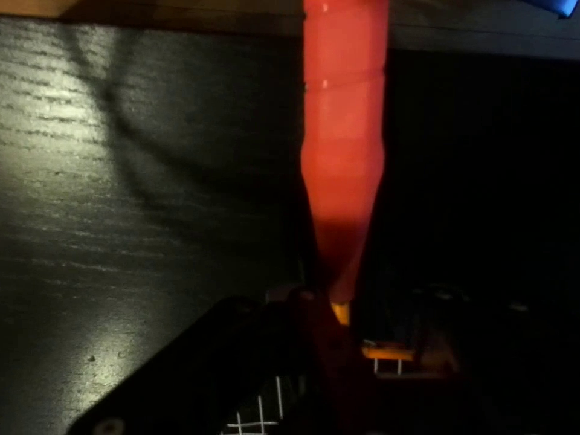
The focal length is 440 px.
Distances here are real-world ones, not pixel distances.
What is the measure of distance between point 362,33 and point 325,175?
42 millimetres

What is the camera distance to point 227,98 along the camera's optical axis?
154 mm

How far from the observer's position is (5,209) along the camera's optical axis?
0.543ft

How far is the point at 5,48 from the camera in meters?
0.145

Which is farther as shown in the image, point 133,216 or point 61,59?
point 133,216

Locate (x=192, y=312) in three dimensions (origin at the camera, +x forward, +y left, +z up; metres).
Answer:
(0.186, 0.041, -0.040)

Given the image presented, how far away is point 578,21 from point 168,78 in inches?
5.44

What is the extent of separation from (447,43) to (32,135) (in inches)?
5.83

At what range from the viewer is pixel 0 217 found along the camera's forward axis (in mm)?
167

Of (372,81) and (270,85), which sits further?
(270,85)

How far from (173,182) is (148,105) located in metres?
0.029

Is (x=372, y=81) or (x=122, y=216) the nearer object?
(x=372, y=81)

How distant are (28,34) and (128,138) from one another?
0.045 m

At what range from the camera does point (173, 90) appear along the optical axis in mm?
153

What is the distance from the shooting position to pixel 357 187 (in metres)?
0.141

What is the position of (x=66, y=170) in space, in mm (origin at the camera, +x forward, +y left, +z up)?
(161, 83, 18)

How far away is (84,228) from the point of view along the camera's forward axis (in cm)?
17.0

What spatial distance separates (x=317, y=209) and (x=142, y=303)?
89 millimetres

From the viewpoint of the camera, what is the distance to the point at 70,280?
0.178 meters

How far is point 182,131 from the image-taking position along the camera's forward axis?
0.518 ft

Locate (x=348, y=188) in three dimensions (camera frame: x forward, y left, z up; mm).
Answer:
(141, -18, 9)
